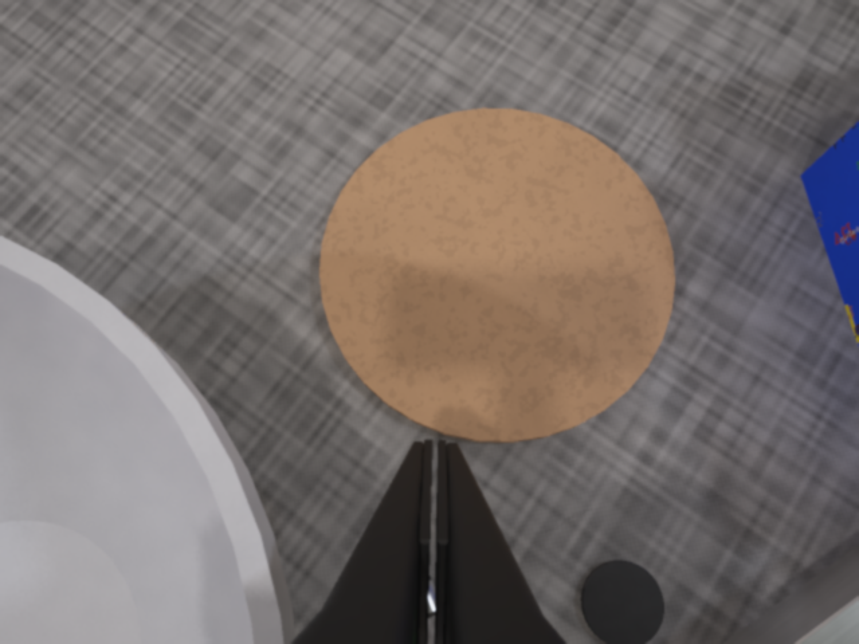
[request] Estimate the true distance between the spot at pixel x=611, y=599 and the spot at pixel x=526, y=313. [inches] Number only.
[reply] 3.0
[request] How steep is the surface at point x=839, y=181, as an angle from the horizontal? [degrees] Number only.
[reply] 90
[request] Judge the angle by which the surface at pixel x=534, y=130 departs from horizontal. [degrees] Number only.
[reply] 0
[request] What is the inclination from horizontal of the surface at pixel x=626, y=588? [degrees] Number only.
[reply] 0
